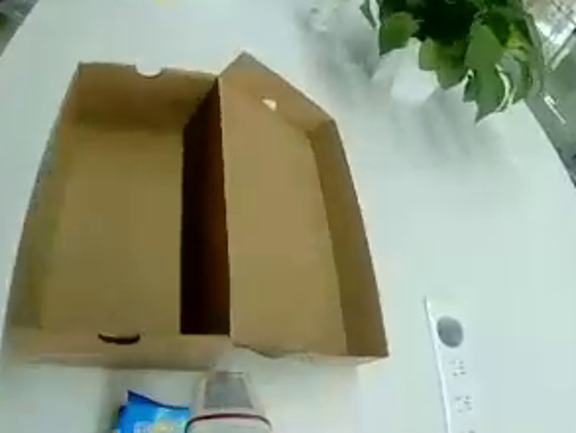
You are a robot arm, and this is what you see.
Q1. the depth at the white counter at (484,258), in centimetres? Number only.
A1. 55.2

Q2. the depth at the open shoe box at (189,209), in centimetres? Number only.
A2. 42.3

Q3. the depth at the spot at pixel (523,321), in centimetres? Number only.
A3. 51.4

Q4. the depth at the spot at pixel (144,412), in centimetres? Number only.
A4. 25.7

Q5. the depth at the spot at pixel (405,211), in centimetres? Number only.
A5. 54.2

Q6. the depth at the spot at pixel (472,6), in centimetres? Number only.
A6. 51.2

